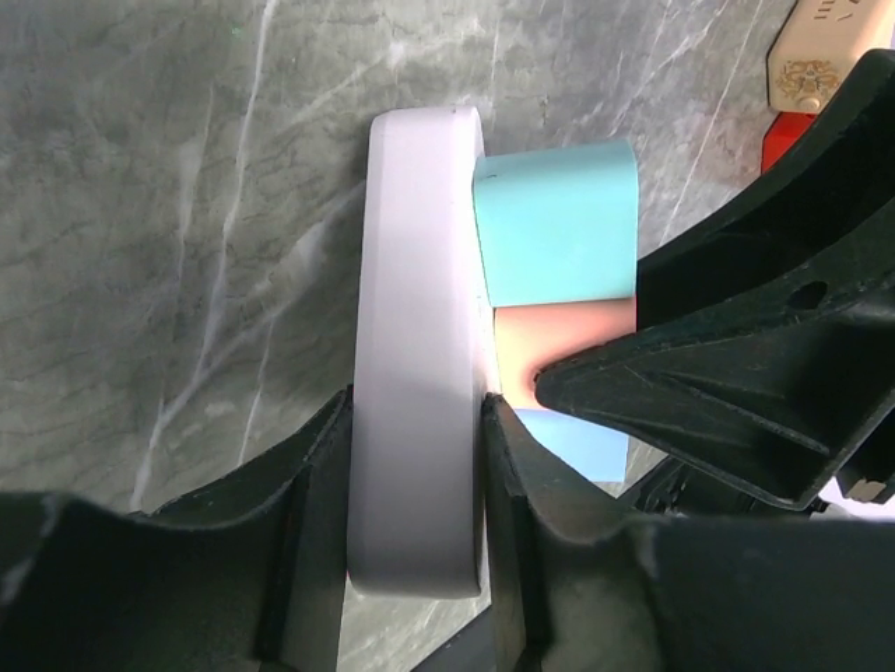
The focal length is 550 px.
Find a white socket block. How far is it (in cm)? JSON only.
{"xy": [427, 360], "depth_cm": 13.2}
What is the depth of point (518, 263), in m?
0.153
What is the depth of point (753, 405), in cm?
14.7
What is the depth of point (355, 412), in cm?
13.0
